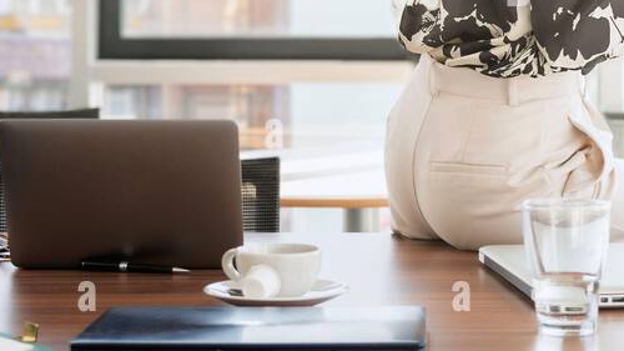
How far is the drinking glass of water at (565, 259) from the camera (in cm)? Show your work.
Edge pixels: (565, 199), (565, 336)
True size ≈ 13.8 cm
Size in pixels = 336 - 199 = 137 px
Focal length ≈ 1300 px
Depth = focal length · true size / size in pixels = 1300 · 13.8 / 137 = 130.9 cm
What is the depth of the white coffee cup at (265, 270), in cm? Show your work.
Edge pixels: (222, 270), (320, 270)
True size ≈ 10.8 cm
Size in pixels = 320 - 222 = 98 px
Depth = focal length · true size / size in pixels = 1300 · 10.8 / 98 = 143.3 cm
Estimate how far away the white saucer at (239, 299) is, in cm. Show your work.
Edge pixels: (205, 293), (345, 291)
True size ≈ 15.7 cm
Size in pixels = √((345 - 205)² + (293 - 291)²) = 140 px
Depth = focal length · true size / size in pixels = 1300 · 15.7 / 140 = 145.8 cm
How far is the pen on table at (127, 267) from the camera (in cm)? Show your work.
Edge pixels: (79, 264), (188, 270)
True size ≈ 13.6 cm
Size in pixels = √((188 - 79)² + (270 - 264)²) = 109 px
Depth = focal length · true size / size in pixels = 1300 · 13.6 / 109 = 162.2 cm
